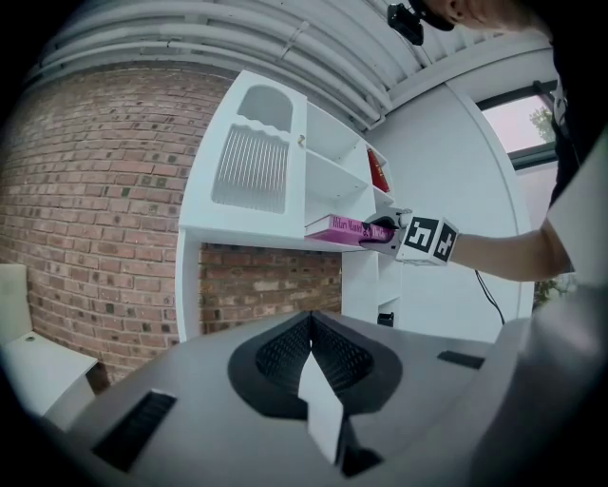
Point x=417, y=184 sits 90.6 centimetres from the camera.
The z-distance from the camera to point x=318, y=143 is 72.4 centimetres.
The nearer to the camera, of point x=407, y=315 and point x=307, y=170, is point x=307, y=170.
Of point x=402, y=296 and point x=184, y=235, the more remote from the camera is point x=402, y=296.
Measured from the camera, point x=319, y=182 is 64.6 centimetres away.
The distance from point x=407, y=315 to point x=318, y=143 is 109.9 centimetres.
